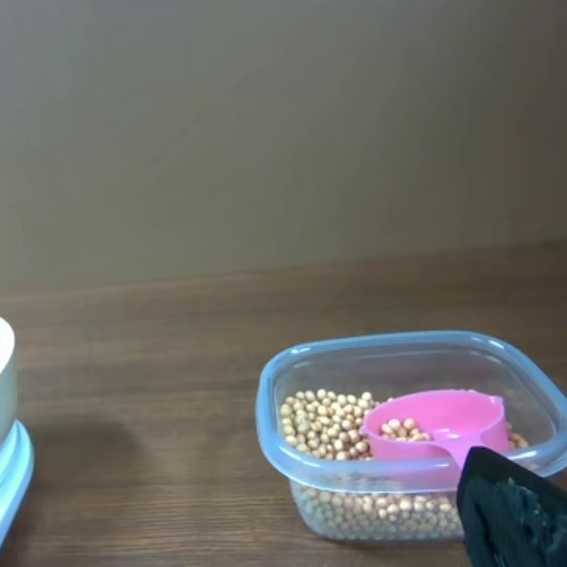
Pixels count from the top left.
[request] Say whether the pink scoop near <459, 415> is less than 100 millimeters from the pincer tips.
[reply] No.
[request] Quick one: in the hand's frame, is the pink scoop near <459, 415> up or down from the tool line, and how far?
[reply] Down 126 millimeters.
